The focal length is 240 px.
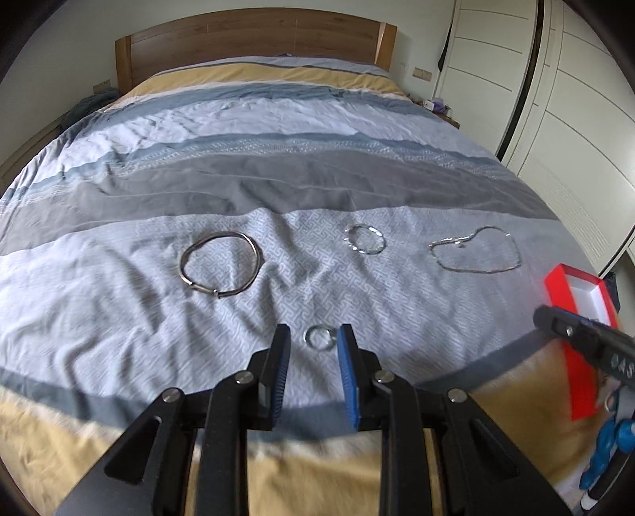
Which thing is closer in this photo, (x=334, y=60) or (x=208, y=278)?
(x=208, y=278)

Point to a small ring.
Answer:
(319, 337)

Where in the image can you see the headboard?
(254,38)

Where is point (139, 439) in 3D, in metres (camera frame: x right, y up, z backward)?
(-0.053, -0.052, -0.045)

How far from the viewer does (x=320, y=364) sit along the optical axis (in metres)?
0.150

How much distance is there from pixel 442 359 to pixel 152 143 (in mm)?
560

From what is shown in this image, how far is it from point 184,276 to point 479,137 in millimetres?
1784

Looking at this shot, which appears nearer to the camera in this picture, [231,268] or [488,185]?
[231,268]

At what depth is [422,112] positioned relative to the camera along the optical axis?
0.769 metres

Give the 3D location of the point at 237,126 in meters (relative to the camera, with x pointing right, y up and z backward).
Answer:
(-0.156, 0.285, -0.419)

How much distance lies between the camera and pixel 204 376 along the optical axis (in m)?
0.130

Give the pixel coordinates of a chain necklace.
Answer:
(476,249)

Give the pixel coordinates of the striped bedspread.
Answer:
[317, 167]

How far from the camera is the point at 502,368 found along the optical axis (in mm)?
151

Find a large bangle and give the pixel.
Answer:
(220, 263)

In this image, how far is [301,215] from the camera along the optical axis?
238 mm

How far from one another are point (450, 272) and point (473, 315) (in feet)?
0.159

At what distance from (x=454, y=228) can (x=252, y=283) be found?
233 millimetres

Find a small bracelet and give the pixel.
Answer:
(365, 239)

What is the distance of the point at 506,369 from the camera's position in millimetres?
150

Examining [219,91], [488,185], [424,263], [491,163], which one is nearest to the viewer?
[424,263]

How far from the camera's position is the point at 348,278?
0.198m

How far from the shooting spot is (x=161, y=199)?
236 mm
